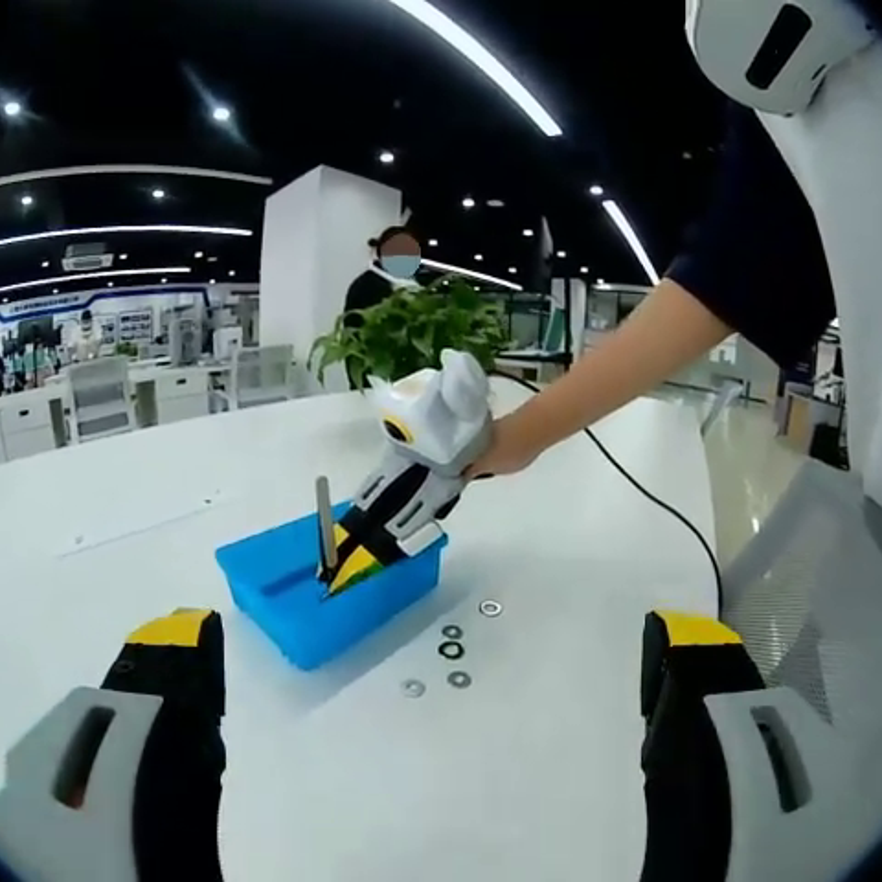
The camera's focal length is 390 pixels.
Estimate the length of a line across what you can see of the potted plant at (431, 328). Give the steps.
True size ≈ 39.7 cm
Opposite edges: (312, 346), (501, 318)
Size in the image = sqrt((501 - 312)^2 + (346 - 318)^2) = 191 px
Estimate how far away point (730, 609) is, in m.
0.280
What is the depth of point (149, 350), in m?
4.437
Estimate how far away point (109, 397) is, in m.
1.799
